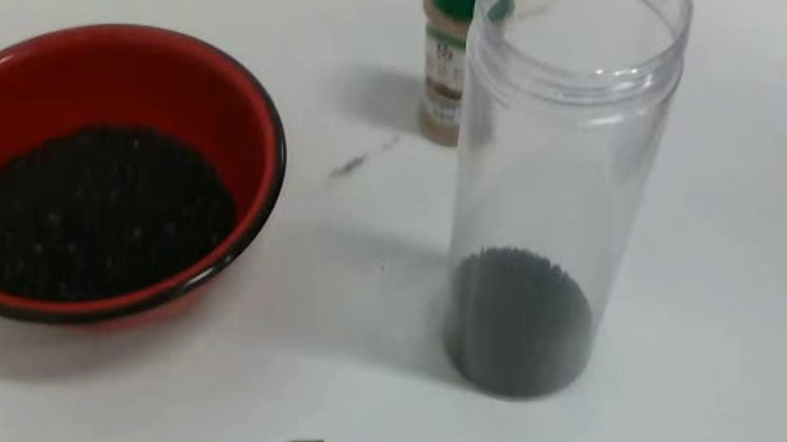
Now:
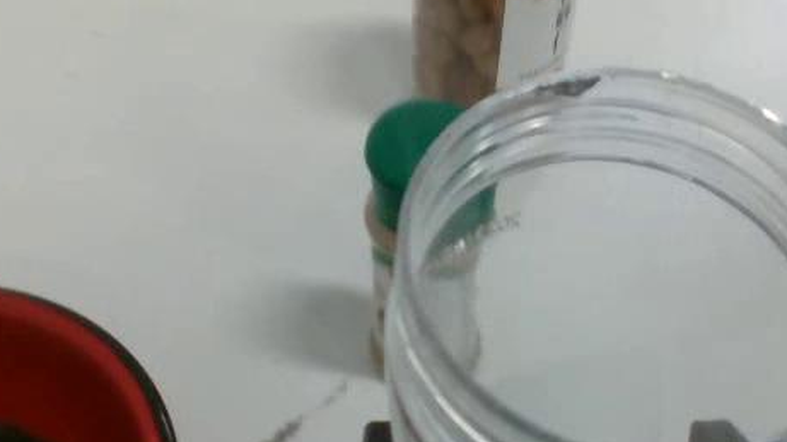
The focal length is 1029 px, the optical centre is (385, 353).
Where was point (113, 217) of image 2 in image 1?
[236, 9]
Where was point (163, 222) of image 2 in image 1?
[272, 16]
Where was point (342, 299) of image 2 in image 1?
[400, 80]
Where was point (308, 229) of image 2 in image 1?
[379, 29]
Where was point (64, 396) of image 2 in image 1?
[206, 111]
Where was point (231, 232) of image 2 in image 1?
[322, 27]
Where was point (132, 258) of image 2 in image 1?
[248, 39]
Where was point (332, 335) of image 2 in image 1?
[390, 104]
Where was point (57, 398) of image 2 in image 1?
[200, 113]
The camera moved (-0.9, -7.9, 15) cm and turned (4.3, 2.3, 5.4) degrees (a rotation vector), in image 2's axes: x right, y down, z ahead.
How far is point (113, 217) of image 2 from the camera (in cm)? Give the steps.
Same point in image 1: (236, 9)
Lens distortion: small
Corrected for the turn = (236, 9) rotated by (-4.3, -2.3, -5.4) degrees = (169, 108)
Disparity in y = 108 - 217 = -109 px
Pixels from centre = 108 - 353 = -245 px
Depth = (focal length * move down - pixels from centre * move ahead) / disparity = (1029 * (-7.9) - (-245) * 15) / (-109) = (-8129.1 - (-3675)) / (-109) = -4454.1 / (-109) = 40.9 cm
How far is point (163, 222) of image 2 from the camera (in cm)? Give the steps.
Same point in image 1: (272, 16)
Lens distortion: small
Corrected for the turn = (272, 16) rotated by (-4.3, -2.3, -5.4) degrees = (206, 112)
Disparity in y = 112 - 222 = -110 px
Pixels from centre = 112 - 353 = -241 px
Depth = (focal length * move down - pixels from centre * move ahead) / disparity = (1029 * (-7.9) - (-241) * 15) / (-110) = (-8129.1 - (-3615)) / (-110) = -4514.1 / (-110) = 41.0 cm
